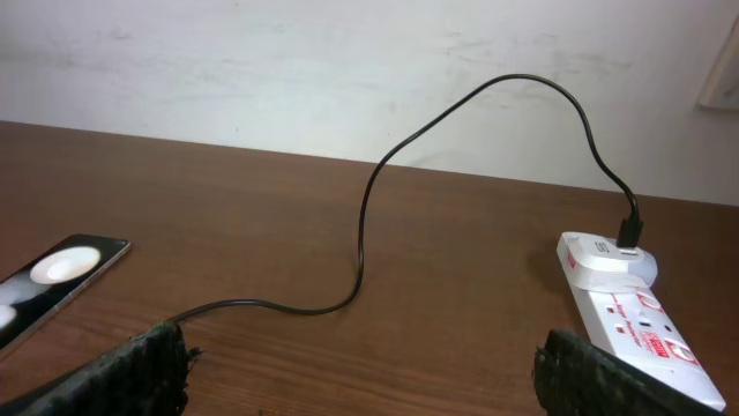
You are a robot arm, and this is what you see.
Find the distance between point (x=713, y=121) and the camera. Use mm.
That's 517mm.
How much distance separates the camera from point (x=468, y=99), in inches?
22.2in.
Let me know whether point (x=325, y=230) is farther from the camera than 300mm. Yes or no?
Yes.
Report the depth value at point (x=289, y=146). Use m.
Around 0.652m.
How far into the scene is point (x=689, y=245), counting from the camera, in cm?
The camera is 46.0cm from point (x=689, y=245).
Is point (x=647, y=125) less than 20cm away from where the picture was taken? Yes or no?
No.
